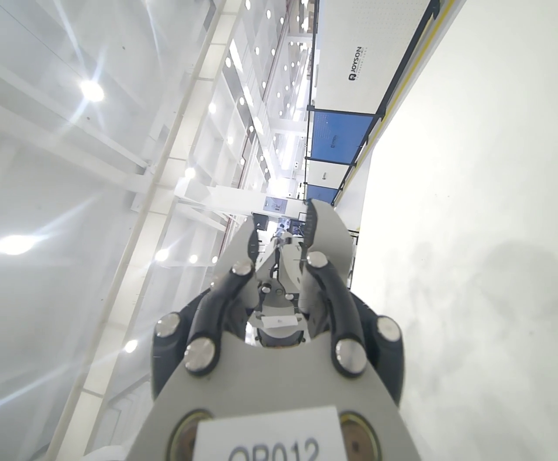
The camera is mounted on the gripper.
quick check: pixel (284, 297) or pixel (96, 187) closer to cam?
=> pixel (284, 297)
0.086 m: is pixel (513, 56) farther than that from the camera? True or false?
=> true
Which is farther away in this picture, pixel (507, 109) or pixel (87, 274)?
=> pixel (87, 274)
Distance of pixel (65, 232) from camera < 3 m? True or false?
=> false
